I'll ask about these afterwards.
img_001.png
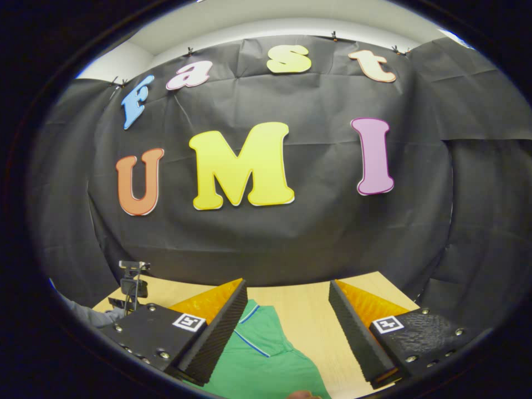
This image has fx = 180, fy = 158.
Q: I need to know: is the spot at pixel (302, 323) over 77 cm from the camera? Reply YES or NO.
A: NO
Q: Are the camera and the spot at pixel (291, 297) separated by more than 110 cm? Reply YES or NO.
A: NO
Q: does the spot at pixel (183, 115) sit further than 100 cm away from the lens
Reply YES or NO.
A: NO
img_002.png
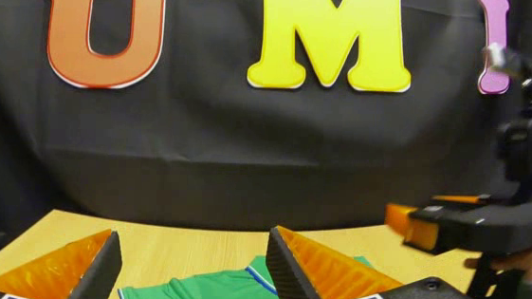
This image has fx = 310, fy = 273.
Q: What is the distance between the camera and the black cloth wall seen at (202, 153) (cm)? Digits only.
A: 56.1
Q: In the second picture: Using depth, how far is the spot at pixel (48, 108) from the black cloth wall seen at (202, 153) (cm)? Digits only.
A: 35.3
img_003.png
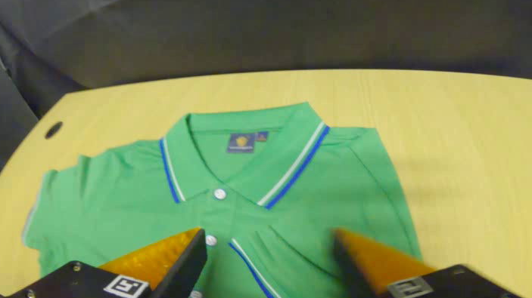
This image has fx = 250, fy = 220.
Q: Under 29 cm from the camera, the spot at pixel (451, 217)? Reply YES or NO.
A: YES
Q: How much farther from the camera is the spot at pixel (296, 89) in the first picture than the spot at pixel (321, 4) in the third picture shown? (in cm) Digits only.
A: 33.0
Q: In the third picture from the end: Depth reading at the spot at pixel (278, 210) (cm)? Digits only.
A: 56.7
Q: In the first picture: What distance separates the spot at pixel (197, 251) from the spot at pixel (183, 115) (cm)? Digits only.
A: 60.7
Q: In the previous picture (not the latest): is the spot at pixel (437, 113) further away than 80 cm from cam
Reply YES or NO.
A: NO
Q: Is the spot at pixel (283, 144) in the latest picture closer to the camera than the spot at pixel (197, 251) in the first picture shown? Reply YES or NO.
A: YES
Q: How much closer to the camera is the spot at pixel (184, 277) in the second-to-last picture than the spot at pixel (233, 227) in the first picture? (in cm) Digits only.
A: 13.7
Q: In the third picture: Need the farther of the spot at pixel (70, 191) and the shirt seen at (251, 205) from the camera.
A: spot at pixel (70, 191)
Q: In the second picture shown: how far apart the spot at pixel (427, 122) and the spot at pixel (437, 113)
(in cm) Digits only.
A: 3.4
